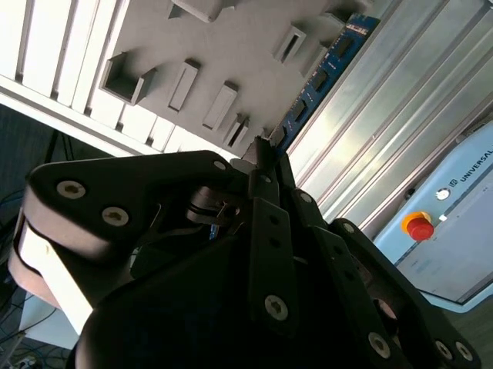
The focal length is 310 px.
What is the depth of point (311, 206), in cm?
12.8
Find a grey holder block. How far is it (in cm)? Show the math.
Position in the image: (290, 44)
Edges: (279, 60), (299, 29)
Size in the image = √((299 − 279)² + (60 − 29)²) = 37 px
Real size ≈ 3.5 cm
Depth = focal length × real size / size in the image = 310 × 3.5 / 37 = 29.3 cm
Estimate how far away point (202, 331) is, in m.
0.061
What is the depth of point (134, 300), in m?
0.060
